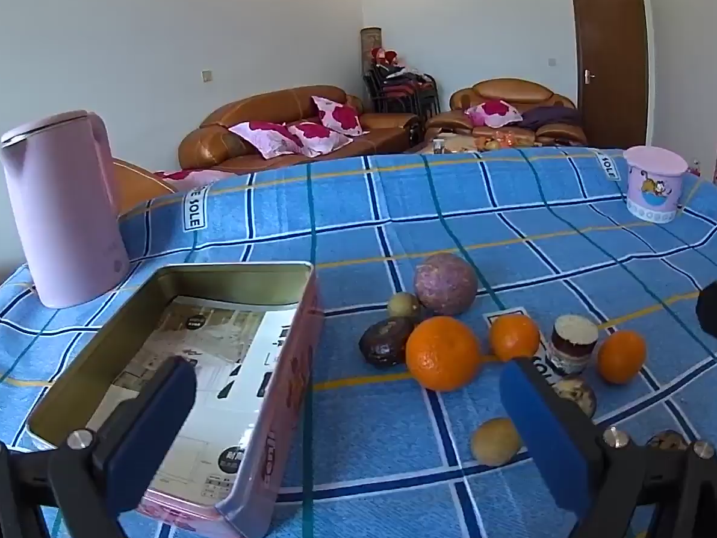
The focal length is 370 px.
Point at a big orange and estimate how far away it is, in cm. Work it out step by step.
Position in the image: (442, 352)
Edges: (416, 380), (469, 327)
Apparent size = √((469 - 416)² + (380 - 327)²) = 75 px
Actual size ≈ 4.5 cm
Distance = focal length · actual size / apparent size = 370 · 4.5 / 75 = 22.2 cm
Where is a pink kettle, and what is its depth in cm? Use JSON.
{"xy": [62, 211], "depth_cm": 31.3}
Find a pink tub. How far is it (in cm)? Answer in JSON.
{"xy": [655, 190], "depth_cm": 36.0}
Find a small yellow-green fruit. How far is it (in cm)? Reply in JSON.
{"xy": [496, 441], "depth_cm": 15.8}
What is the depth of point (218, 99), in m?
2.567
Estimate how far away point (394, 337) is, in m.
0.235
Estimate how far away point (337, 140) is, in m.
2.646
